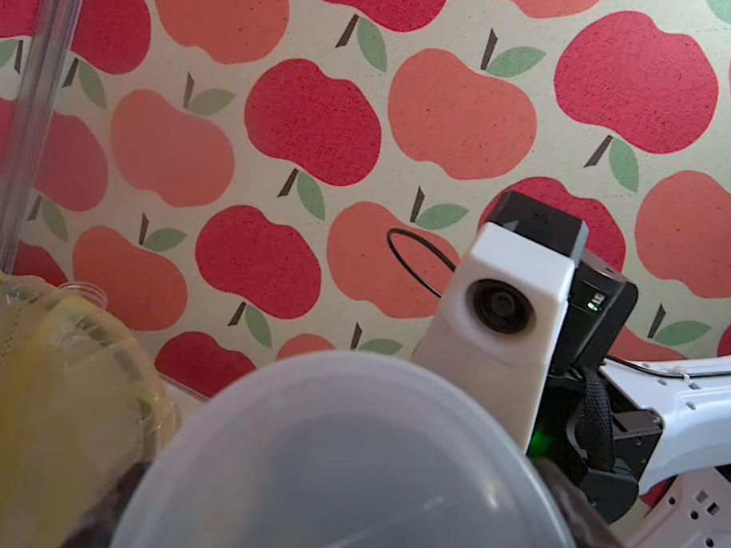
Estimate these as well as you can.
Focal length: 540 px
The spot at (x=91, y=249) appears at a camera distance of 789 mm.
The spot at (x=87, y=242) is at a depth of 787 mm.
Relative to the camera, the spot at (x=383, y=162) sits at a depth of 692 mm.
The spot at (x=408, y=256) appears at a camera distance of 733 mm.
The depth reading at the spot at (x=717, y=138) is 642 mm.
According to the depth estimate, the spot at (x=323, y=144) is 693 mm from the camera.
